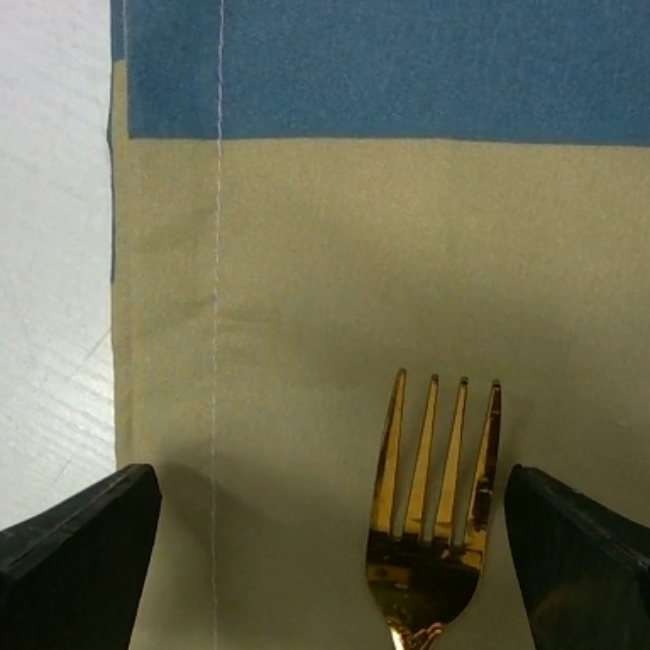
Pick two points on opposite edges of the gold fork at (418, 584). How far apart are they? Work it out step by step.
True size ≈ 2.4 cm
Edge pixels: (366, 578), (473, 592)
Size in the image = sqrt((473 - 366)^2 + (592 - 578)^2) = 108 px
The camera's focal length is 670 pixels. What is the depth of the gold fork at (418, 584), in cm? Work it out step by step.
Depth = focal length * true size / size in the image = 670 * 2.4 / 108 = 14.9 cm
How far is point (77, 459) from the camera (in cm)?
16.5
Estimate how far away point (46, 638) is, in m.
0.094
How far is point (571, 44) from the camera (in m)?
0.137
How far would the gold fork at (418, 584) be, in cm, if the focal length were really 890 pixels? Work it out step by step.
Depth = focal length * true size / size in the image = 890 * 2.4 / 108 = 19.8 cm
